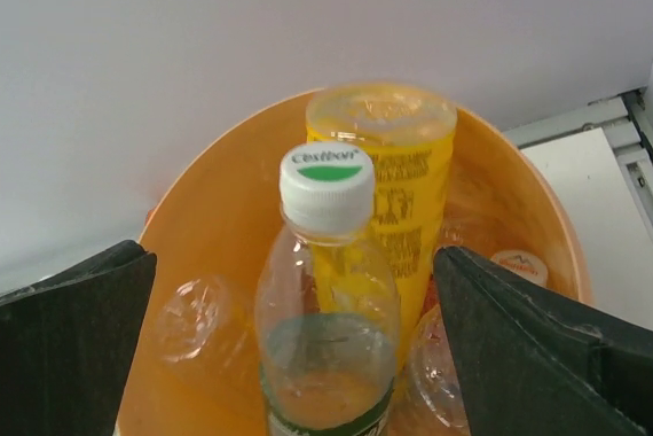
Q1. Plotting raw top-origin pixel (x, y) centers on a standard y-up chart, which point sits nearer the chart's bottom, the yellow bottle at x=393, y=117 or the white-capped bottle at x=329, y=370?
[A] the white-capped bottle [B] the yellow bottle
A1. B

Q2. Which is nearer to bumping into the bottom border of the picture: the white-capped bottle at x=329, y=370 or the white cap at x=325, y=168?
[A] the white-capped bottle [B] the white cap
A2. A

